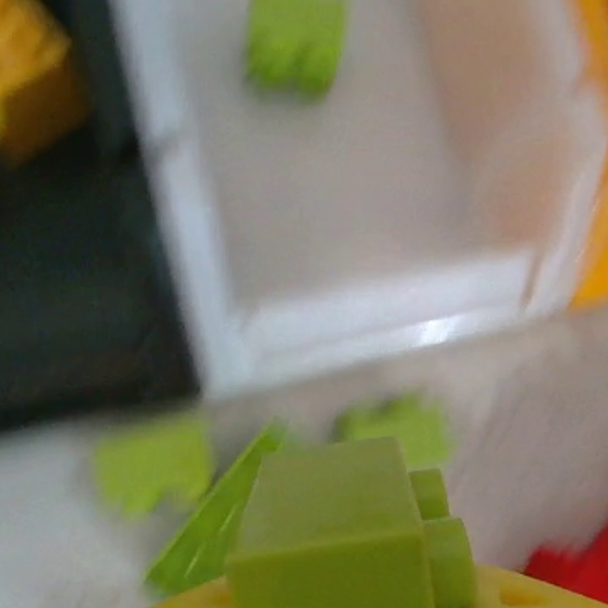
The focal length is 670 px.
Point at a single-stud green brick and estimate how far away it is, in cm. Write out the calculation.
Pixel: (295, 19)
Opposite edges: (247, 30), (342, 44)
Span in the image = √((342 − 247)² + (44 − 30)²) = 96 px
Real span ≈ 3.1 cm
Distance = focal length × real span ÷ span in the image = 670 × 3.1 ÷ 96 = 21.6 cm
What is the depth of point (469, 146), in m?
0.24
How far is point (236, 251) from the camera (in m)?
0.23
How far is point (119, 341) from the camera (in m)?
0.18
